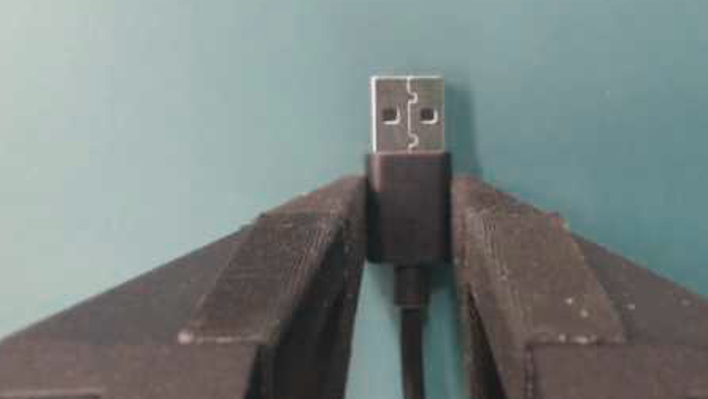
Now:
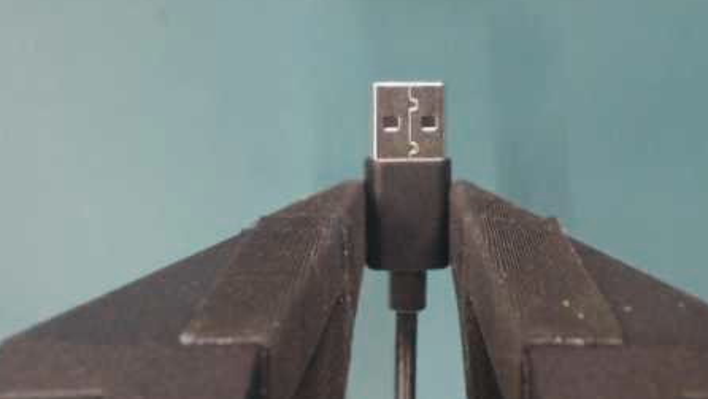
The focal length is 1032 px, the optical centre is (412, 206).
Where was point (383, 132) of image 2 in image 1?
moved
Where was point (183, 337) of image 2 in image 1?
on the gripper
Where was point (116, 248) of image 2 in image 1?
[79, 49]
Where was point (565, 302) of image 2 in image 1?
on the gripper
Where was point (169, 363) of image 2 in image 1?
on the gripper
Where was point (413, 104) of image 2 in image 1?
moved
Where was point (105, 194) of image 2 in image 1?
out of view
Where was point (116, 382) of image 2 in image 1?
on the gripper
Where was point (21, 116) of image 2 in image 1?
out of view
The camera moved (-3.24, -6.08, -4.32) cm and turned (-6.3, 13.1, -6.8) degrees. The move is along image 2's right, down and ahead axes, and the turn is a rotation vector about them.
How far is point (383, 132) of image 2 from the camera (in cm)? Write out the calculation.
In image 1: it moved, so can't triangulate
Depth by eye ≈ 16.3 cm
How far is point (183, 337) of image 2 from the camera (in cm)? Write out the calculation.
In image 1: it moves with the camera, so can't triangulate
Depth by eye ≈ 8.7 cm
